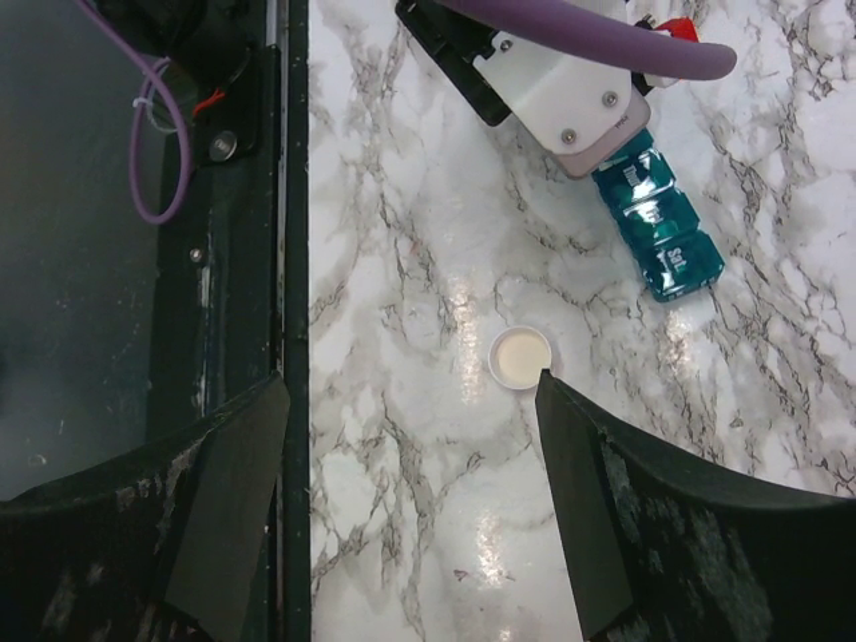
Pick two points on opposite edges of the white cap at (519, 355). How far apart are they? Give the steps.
Real size ≈ 4.2 cm
Edge pixels: (499, 384), (538, 331)
Size in pixels = sqrt((538 - 499)^2 + (384 - 331)^2) = 66 px
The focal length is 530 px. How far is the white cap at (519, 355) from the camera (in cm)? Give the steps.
Depth = focal length * real size / size in pixels = 530 * 4.2 / 66 = 33.7 cm
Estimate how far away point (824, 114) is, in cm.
30.1
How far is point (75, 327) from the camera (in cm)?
49.6
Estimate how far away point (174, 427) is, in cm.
42.5
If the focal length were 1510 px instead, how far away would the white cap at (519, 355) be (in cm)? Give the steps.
Depth = focal length * real size / size in pixels = 1510 * 4.2 / 66 = 96.1 cm
